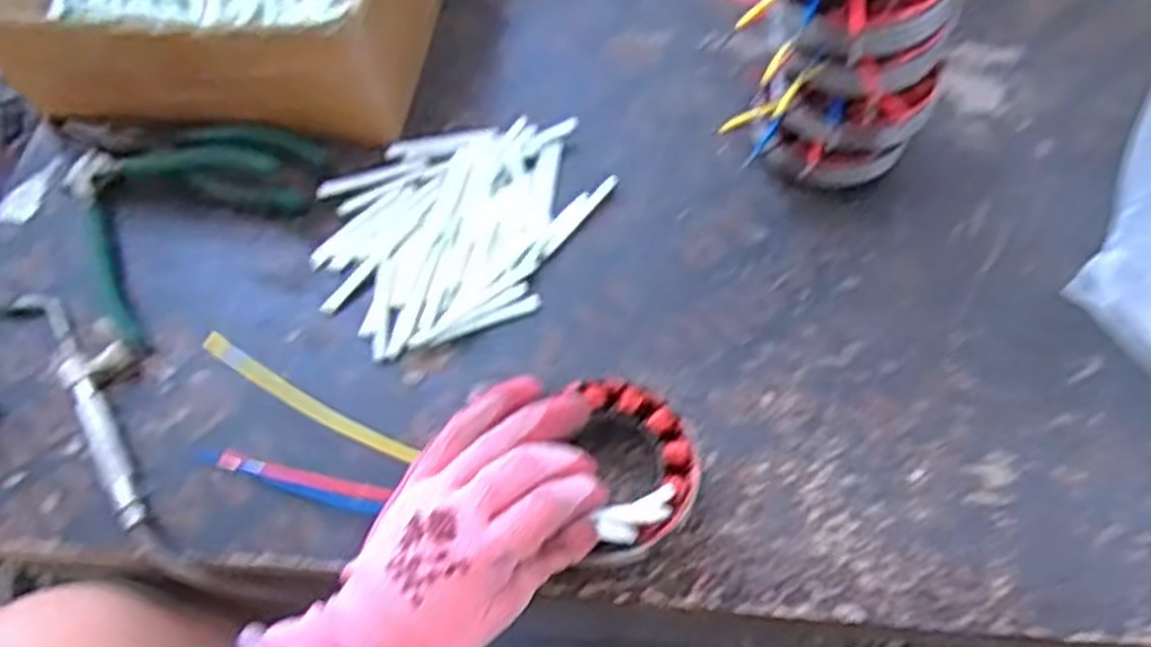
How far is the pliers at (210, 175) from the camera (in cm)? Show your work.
Edge pixels: (111, 327), (322, 145)
Actual size across the line of sight ≈ 15.9 cm
Size in the image = sqrt((322 - 111)^2 + (327 - 145)^2) = 279 px
Focal length ≈ 860 px
Depth = focal length * actual size / size in the image = 860 * 15.9 / 279 = 49.0 cm
